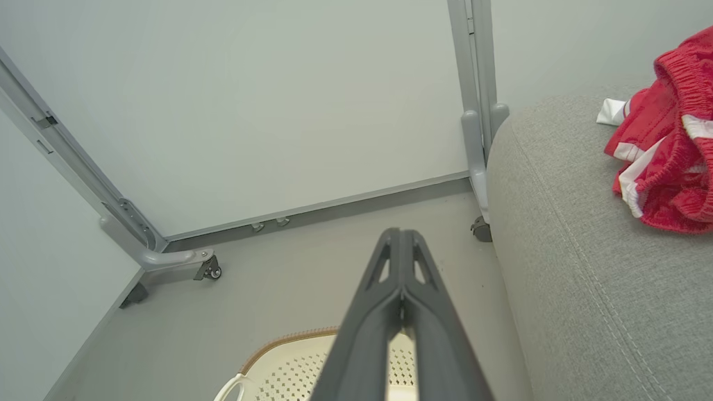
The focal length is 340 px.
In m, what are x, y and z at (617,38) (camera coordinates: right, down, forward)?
(0.534, -0.334, 0.646)

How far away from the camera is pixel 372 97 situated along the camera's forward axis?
777 millimetres

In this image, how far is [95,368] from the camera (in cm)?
85.4

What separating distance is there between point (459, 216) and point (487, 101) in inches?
11.06

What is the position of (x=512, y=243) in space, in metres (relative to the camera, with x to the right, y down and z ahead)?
(0.188, 0.051, 0.393)

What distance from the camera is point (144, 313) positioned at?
956 millimetres

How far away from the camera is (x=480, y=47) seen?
27.32 inches

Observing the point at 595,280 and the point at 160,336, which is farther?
the point at 160,336

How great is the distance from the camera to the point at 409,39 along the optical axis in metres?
0.699

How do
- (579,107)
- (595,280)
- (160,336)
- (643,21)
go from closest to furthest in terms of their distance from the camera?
1. (595,280)
2. (579,107)
3. (643,21)
4. (160,336)

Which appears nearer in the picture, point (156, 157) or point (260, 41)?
point (260, 41)

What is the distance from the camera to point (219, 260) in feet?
3.402

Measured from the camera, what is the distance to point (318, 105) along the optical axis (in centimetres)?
79.9

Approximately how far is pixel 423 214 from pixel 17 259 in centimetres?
87.8

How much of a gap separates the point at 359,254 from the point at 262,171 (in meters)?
0.334

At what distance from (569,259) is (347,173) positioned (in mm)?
664

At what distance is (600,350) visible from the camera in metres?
0.226

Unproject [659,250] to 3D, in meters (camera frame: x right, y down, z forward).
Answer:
(0.225, 0.037, 0.229)

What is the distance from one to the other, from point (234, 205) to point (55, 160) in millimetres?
398

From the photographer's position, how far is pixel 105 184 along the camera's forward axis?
968 millimetres

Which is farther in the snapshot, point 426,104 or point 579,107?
point 426,104

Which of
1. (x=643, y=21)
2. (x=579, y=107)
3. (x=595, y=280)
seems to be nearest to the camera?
(x=595, y=280)

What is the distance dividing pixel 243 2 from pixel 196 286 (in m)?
0.722
